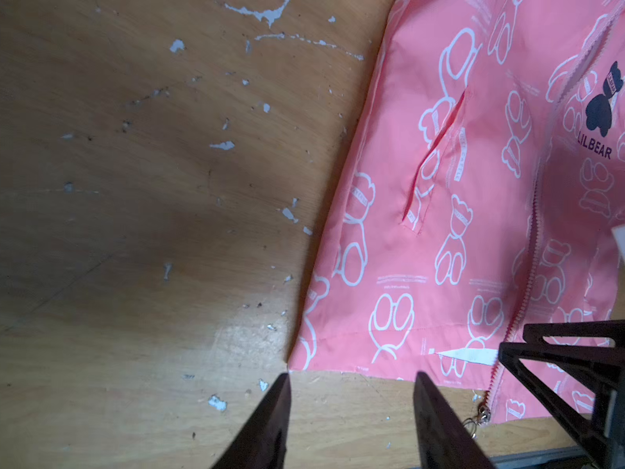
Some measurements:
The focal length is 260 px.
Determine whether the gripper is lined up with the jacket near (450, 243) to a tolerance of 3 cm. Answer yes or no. no
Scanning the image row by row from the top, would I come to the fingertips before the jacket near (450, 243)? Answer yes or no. no
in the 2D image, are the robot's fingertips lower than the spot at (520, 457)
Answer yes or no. no
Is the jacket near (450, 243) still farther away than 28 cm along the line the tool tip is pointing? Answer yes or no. no
